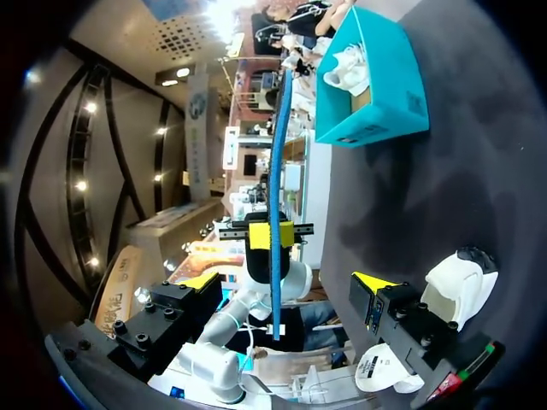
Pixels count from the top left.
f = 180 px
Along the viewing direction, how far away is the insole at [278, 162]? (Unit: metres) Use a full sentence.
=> Measured from the camera, the insole at [278, 162] is 0.132 m away.
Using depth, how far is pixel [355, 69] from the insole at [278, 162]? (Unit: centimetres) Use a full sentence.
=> The vector from pixel [355, 69] to the insole at [278, 162] has a length of 43.6 cm.
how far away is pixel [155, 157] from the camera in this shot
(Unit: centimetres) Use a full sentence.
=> The estimated depth of pixel [155, 157] from the camera is 506.1 cm.
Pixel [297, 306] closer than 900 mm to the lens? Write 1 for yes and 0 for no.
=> 0
